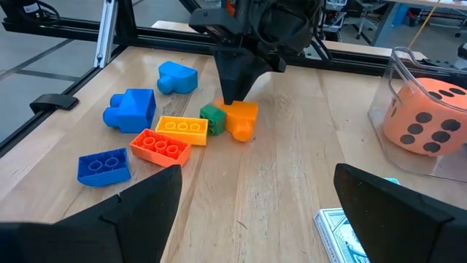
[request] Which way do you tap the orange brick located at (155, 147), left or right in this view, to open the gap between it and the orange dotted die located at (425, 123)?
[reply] left
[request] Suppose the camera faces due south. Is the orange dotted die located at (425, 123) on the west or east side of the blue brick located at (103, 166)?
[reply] west
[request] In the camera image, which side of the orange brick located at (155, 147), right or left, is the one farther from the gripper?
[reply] left
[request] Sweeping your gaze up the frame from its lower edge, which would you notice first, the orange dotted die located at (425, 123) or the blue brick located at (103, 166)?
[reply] the blue brick
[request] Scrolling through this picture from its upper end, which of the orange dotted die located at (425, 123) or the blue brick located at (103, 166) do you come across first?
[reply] the orange dotted die
